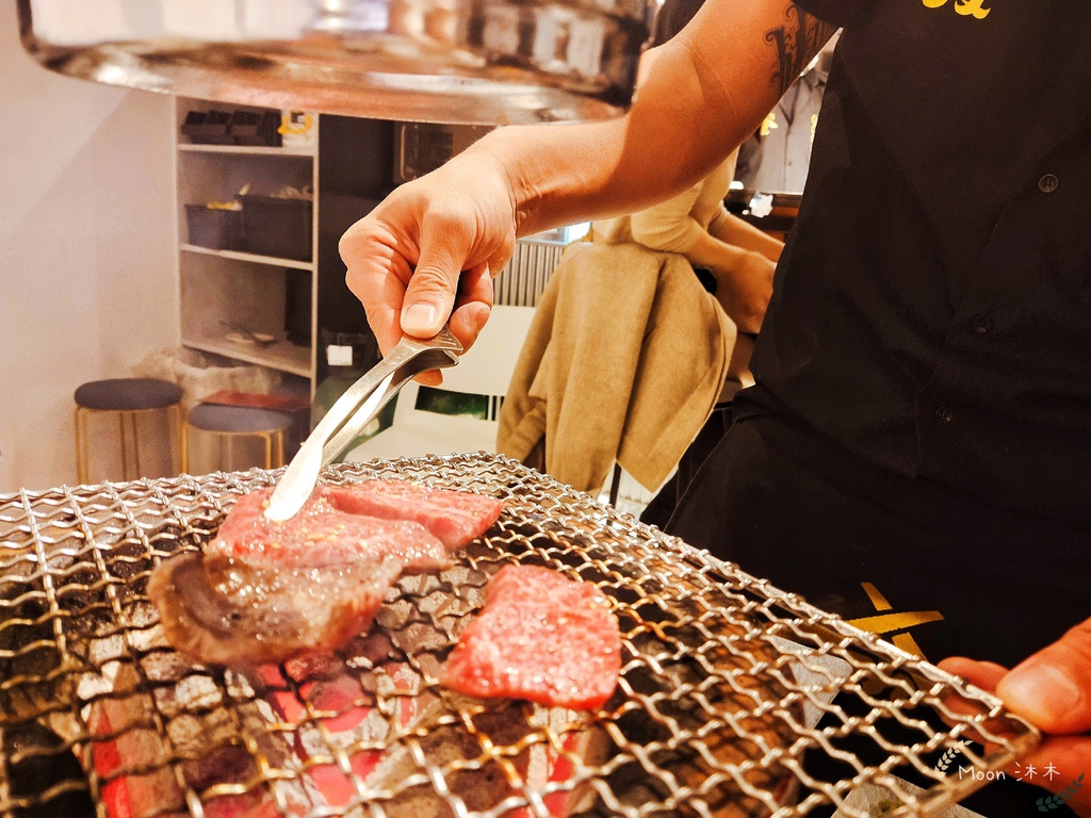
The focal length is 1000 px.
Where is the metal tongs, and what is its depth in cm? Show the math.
Location: (357, 414)
Edges: (265, 514), (444, 327)
Size in pixels = sqrt((444 - 265)^2 + (514 - 327)^2) = 259 px
Actual size ≈ 11.8 cm
Depth = focal length * actual size / size in pixels = 1000 * 11.8 / 259 = 45.6 cm
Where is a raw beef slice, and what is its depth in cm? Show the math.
Location: (539, 641)
Edges: (456, 645), (620, 639)
Size in pixels = sqrt((620 - 456)^2 + (645 - 639)^2) = 164 px
Actual size ≈ 6.6 cm
Depth = focal length * actual size / size in pixels = 1000 * 6.6 / 164 = 40.2 cm
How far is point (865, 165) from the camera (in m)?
0.547
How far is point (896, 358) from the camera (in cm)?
52.4
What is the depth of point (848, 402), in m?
0.537
